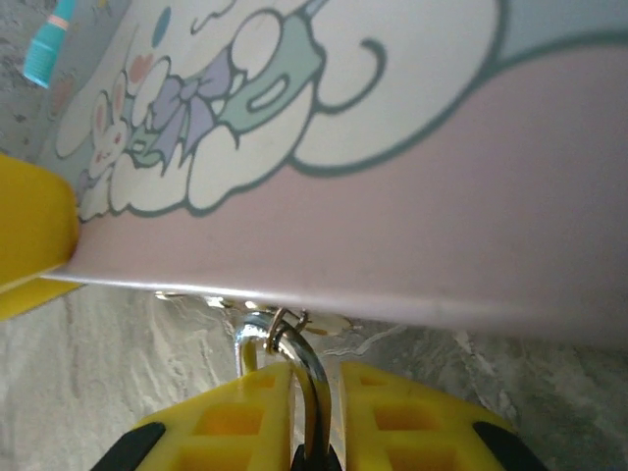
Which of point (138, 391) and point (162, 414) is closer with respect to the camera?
point (162, 414)

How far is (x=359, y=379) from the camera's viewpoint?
0.262 feet

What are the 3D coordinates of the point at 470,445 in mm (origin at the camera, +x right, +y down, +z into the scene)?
(23, 32, 57)

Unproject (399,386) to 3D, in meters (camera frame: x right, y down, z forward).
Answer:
(0.017, 0.030, 0.076)

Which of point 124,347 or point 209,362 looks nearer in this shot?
point 209,362

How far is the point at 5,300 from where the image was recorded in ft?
0.35

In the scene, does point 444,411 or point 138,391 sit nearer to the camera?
point 444,411

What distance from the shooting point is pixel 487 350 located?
0.283 feet

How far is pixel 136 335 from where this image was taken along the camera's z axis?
7.40 inches

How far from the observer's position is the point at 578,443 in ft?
0.24

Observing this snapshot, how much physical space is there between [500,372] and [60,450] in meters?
0.24

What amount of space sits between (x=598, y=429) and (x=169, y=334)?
15.4 cm

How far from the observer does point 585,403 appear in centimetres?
7.3

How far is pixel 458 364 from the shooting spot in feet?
0.29

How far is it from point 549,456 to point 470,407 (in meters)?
0.02

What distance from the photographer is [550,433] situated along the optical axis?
0.246 ft

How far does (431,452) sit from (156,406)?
0.14m
